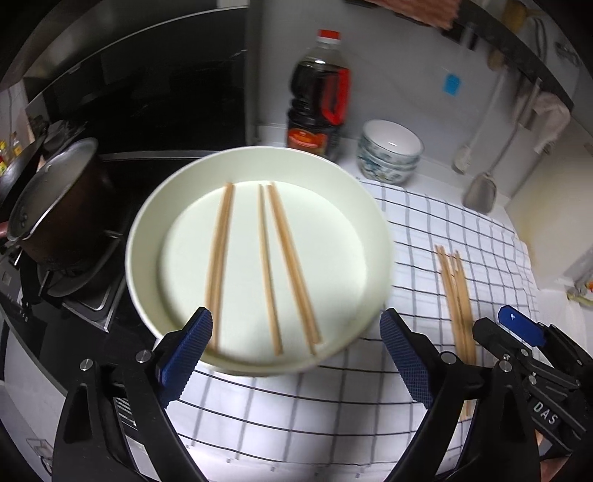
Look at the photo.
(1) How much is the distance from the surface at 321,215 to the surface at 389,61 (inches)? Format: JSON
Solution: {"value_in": 12.8}
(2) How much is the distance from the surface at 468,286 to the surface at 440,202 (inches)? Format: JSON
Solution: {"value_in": 6.7}
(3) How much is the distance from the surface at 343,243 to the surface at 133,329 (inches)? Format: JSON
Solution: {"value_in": 11.6}
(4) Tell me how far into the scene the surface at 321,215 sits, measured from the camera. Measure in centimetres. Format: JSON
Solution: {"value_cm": 31.7}
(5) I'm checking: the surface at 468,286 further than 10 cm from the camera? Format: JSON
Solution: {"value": true}
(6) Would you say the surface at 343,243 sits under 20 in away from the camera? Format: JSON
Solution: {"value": true}
